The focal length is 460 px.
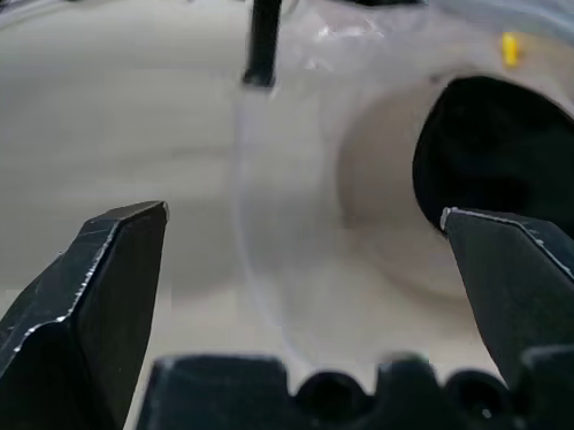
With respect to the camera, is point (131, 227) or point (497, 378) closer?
point (497, 378)

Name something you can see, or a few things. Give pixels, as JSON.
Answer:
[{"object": "cap", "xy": [523, 181]}]

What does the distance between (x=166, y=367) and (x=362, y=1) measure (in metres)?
0.177

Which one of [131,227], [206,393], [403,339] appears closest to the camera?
[206,393]

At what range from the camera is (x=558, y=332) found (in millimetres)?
68

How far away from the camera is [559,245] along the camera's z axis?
0.073 m

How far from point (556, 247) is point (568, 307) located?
0.034ft

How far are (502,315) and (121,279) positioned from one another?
0.218ft

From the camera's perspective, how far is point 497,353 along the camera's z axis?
85 millimetres

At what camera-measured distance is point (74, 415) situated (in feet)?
0.207

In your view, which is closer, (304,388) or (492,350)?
(304,388)

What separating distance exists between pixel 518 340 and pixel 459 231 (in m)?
0.029

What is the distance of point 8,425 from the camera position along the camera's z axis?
0.053 metres

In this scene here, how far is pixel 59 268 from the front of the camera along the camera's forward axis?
0.066 metres

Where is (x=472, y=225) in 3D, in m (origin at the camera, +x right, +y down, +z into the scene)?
(0.038, 0.002, 0.094)

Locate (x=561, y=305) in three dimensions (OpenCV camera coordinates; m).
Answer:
(0.040, 0.013, 0.067)

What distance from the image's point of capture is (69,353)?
0.059 meters

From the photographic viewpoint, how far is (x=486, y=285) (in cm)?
8.9
